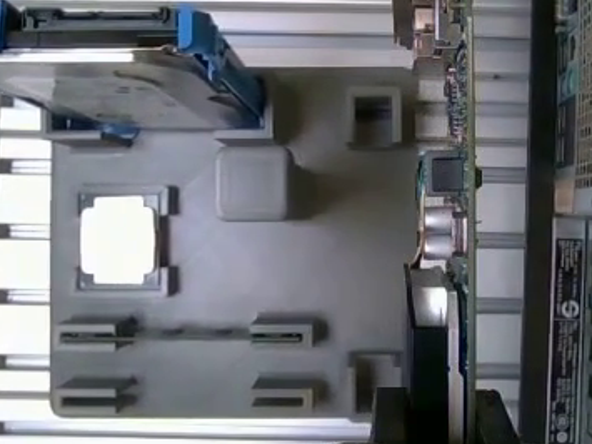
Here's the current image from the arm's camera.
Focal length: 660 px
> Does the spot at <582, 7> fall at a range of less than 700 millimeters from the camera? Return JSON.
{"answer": true}
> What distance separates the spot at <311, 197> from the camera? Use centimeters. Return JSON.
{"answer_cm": 39}
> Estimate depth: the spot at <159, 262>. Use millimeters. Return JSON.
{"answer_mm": 391}
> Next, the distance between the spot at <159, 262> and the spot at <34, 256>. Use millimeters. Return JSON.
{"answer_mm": 80}
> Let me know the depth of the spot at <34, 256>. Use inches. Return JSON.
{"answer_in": 16}
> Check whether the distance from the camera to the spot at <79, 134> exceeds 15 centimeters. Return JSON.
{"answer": true}
